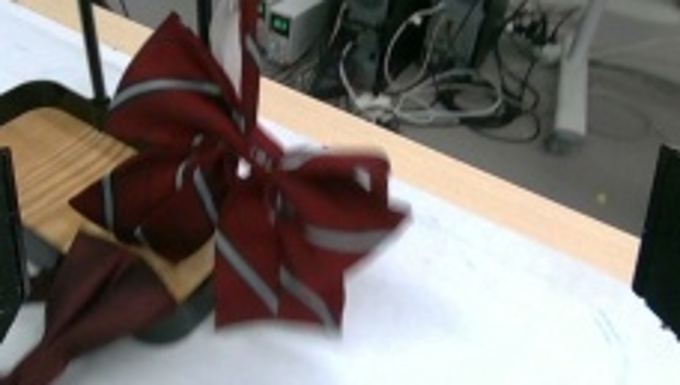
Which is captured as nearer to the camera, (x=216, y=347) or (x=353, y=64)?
(x=216, y=347)

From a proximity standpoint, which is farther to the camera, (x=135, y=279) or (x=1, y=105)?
(x=1, y=105)

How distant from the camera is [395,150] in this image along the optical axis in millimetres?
469

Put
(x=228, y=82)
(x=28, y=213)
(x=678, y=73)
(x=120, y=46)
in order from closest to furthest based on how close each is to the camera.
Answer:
1. (x=228, y=82)
2. (x=28, y=213)
3. (x=120, y=46)
4. (x=678, y=73)

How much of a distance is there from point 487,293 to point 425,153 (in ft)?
0.476

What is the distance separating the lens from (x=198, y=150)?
0.267 meters

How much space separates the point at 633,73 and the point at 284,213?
191.4 cm

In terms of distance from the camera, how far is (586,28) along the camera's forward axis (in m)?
1.726

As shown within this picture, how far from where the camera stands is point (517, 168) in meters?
1.529

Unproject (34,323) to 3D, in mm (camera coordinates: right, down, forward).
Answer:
(-146, 63, 299)

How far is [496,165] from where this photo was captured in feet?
5.008

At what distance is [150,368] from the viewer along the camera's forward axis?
0.291 metres

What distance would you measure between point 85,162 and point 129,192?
10.9 cm

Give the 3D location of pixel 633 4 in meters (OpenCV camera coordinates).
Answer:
(1.014, -0.659, 2.348)

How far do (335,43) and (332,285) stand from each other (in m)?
1.472

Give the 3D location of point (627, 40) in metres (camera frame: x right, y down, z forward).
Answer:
(0.891, -0.480, 2.114)

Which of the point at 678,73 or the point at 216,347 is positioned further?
the point at 678,73

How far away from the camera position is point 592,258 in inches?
16.20

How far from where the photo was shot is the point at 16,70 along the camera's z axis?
0.457 m

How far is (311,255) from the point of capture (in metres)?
0.275

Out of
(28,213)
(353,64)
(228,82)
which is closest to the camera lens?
(228,82)

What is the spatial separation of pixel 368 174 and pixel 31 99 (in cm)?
25.8

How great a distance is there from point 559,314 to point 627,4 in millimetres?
2297
